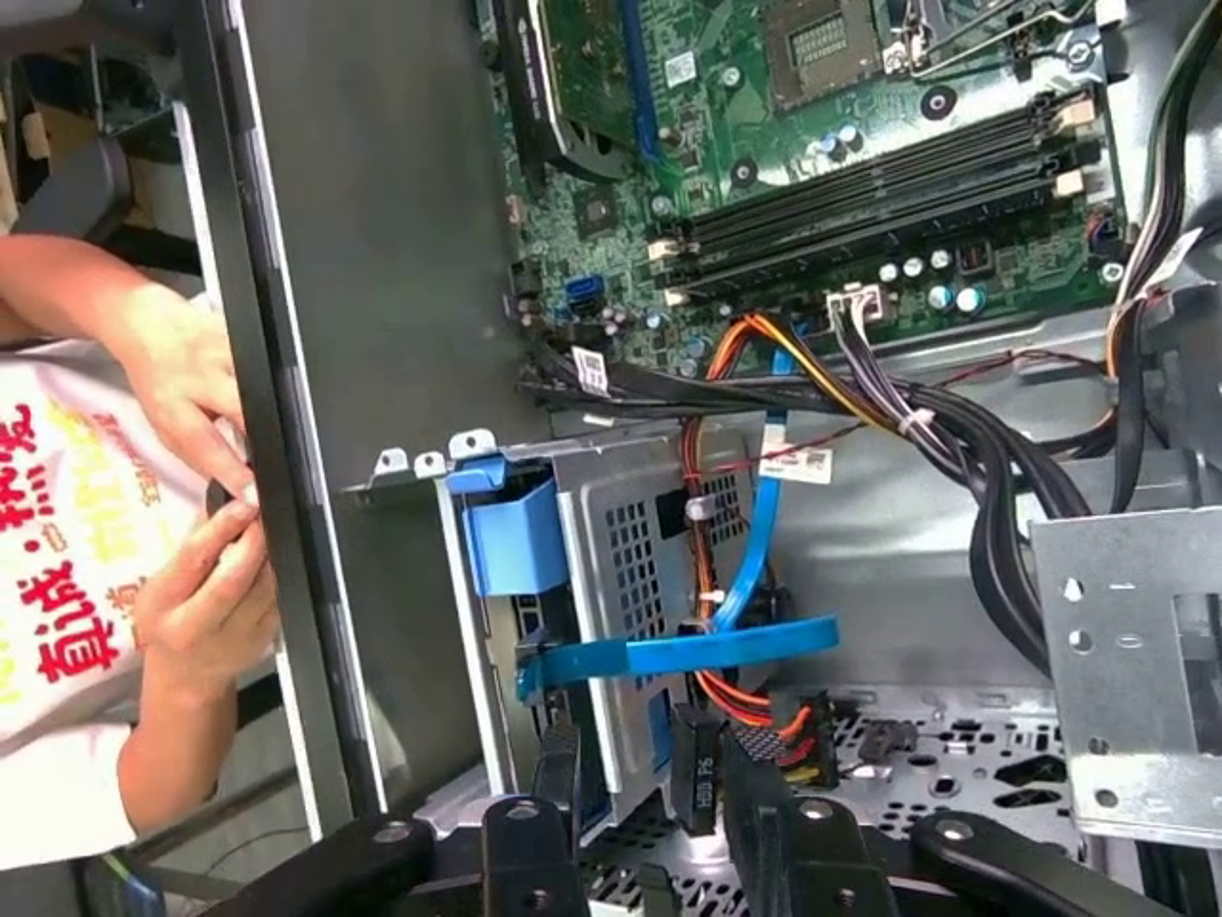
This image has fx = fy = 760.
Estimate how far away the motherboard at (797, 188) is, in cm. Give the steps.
Actual size ≈ 25.2 cm
Edges: (508, 188), (1117, 188)
Size in pixels = 1117 - 508 = 609 px
Depth = focal length * actual size / size in pixels = 760 * 25.2 / 609 = 31.4 cm
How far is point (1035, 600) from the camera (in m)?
0.179
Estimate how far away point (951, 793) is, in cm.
24.1
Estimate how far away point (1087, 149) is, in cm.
23.3
